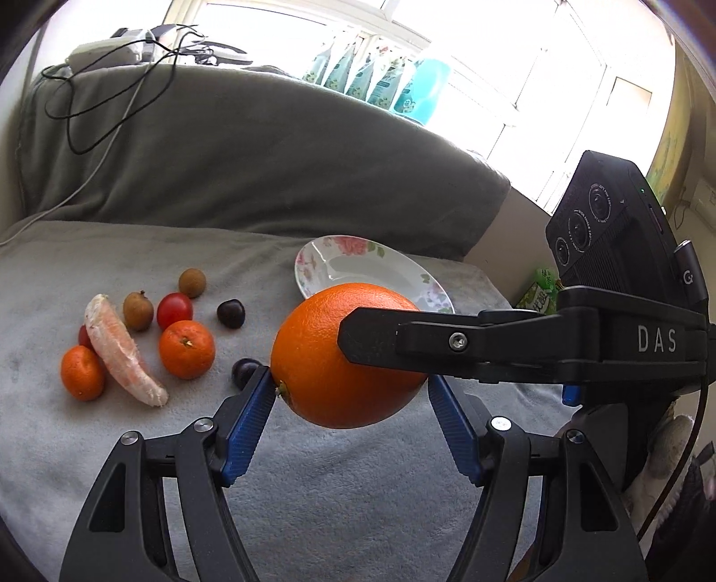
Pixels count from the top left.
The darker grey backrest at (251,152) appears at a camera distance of 11.1 inches.
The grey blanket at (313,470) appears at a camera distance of 5.8 inches.
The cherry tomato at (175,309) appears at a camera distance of 6.9 inches.
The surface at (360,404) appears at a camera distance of 3.8 inches.
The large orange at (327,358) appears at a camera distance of 3.8 inches.
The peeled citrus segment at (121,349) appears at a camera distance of 4.8 inches.
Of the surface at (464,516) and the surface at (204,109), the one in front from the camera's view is the surface at (464,516).
